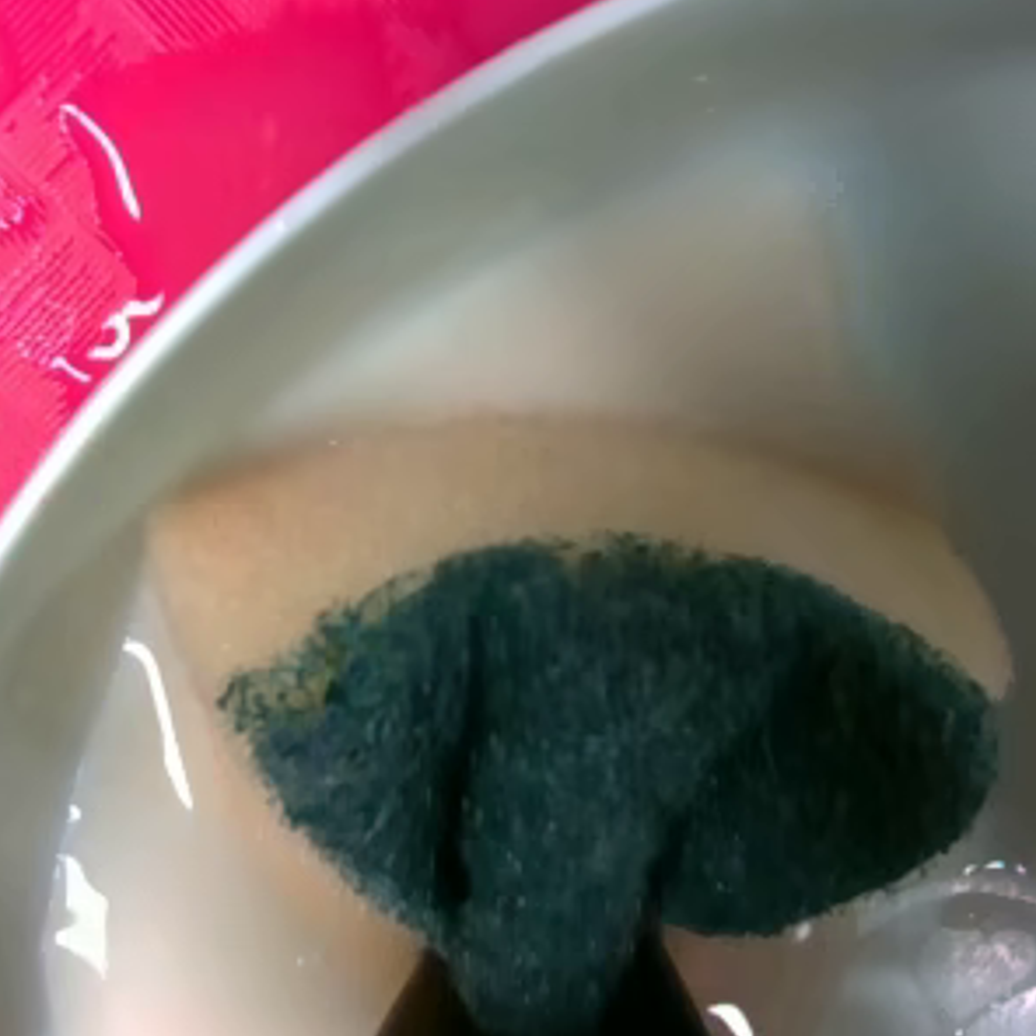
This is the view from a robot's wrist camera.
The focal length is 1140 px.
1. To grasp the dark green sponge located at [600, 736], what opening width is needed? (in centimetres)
4.5 centimetres
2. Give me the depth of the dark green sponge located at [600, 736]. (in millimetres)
82 millimetres
